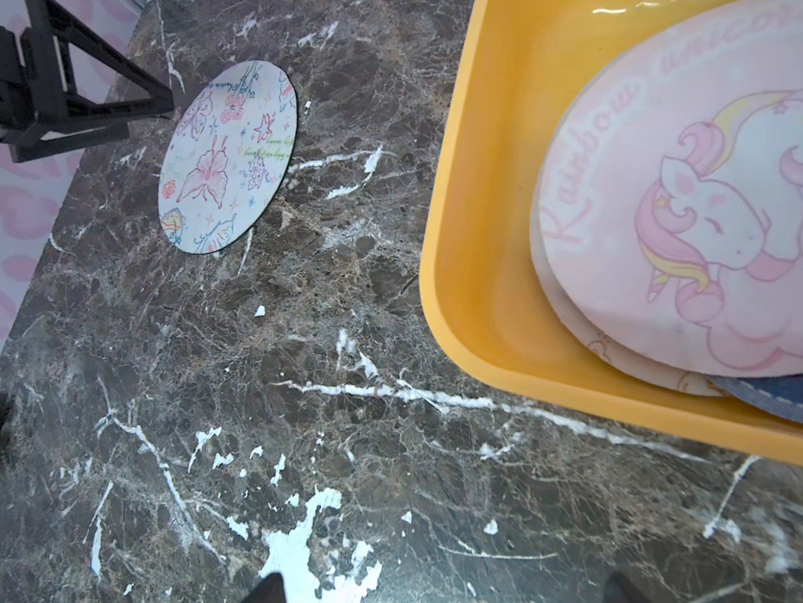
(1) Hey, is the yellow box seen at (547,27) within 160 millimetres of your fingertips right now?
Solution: No.
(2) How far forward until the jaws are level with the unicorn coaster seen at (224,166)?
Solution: 32.6 centimetres.
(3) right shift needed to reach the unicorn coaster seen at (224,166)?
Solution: No.
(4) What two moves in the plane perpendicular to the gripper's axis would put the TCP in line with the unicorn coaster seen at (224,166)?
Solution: 20.7 centimetres left, 5.1 centimetres up.
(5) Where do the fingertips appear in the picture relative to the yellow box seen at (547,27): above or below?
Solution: Below.
